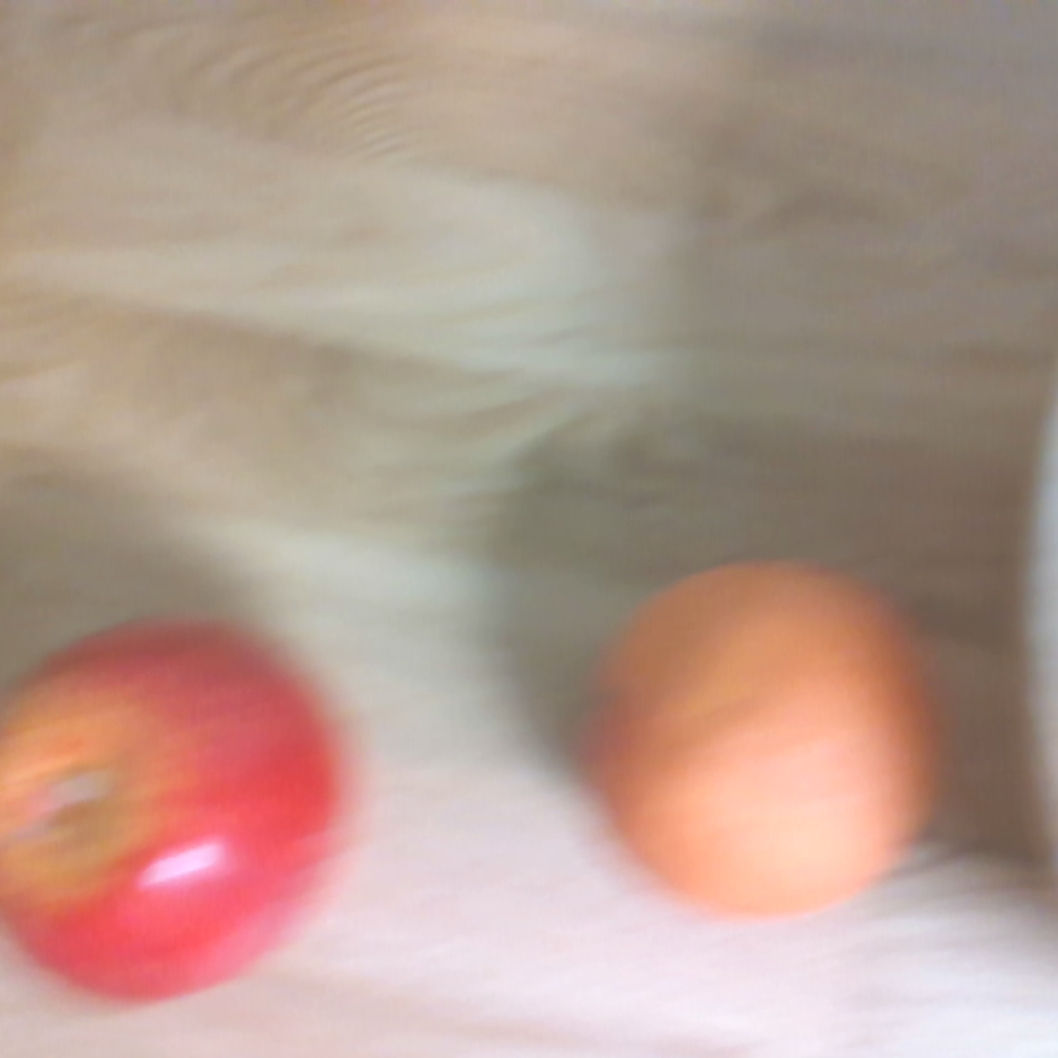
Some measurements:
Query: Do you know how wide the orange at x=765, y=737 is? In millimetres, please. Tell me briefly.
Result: Width-wise, the orange at x=765, y=737 comes in at 73 mm.
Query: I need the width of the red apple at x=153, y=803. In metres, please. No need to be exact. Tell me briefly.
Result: Measured across, the red apple at x=153, y=803 comes to 0.07 m.
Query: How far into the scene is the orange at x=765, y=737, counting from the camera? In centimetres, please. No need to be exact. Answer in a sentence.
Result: The z-distance from the camera to the orange at x=765, y=737 is 27 cm.
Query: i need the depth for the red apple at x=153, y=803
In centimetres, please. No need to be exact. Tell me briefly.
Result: The red apple at x=153, y=803 sits 26 cm from the camera.
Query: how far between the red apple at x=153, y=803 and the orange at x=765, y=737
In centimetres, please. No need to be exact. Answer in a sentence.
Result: The vector from the red apple at x=153, y=803 to the orange at x=765, y=737 has a length of 12 cm.
